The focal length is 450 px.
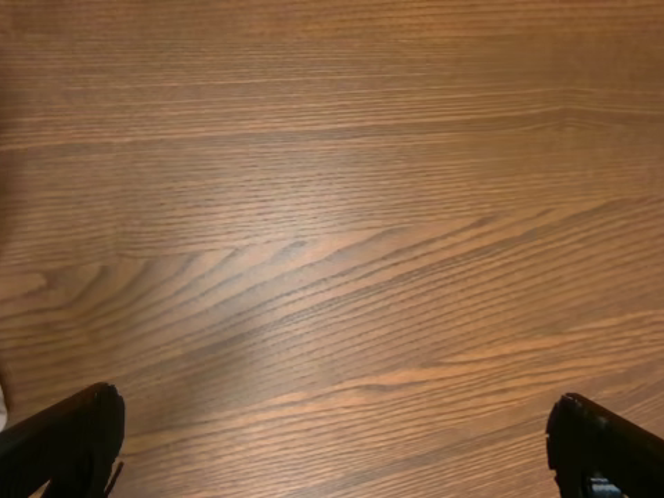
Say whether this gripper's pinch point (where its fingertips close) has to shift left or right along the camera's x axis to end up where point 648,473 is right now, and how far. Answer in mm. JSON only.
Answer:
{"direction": "right", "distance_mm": 47}

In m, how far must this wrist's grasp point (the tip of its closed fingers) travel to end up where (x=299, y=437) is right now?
0.280

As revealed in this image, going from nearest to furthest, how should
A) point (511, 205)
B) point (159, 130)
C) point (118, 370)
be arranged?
point (118, 370), point (159, 130), point (511, 205)

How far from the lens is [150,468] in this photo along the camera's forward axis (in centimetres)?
31.8

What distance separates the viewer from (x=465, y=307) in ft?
1.325

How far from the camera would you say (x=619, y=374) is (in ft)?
1.466

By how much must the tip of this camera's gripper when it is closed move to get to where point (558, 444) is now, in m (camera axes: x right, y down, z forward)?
(0.046, 0.007, -0.004)

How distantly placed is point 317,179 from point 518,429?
29.1cm

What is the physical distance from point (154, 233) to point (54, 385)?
0.123 meters

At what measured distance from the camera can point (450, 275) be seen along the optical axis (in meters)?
0.403

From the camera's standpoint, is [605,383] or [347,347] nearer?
[347,347]

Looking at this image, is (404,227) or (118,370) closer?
(118,370)

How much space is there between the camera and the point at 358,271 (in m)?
0.378

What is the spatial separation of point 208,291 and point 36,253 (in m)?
0.118

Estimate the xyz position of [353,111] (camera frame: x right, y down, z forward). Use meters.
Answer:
(0.019, -0.120, 0.392)

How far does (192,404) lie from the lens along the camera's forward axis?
330mm

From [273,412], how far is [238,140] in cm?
21.5

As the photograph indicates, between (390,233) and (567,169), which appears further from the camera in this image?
(567,169)

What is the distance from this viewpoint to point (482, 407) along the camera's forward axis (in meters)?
0.399

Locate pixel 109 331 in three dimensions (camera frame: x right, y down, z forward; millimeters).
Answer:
(-157, 58, 320)

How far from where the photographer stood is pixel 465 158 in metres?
0.420

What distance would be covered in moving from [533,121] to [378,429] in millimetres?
333

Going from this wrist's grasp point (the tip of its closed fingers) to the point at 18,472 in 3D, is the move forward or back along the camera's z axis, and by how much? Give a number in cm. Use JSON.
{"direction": "back", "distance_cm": 2.9}

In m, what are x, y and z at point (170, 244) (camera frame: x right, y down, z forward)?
(-0.120, -0.004, 0.338)

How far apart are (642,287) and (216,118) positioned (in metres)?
0.459

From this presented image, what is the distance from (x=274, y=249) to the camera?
360 mm

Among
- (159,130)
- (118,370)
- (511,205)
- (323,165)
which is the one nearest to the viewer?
(118,370)
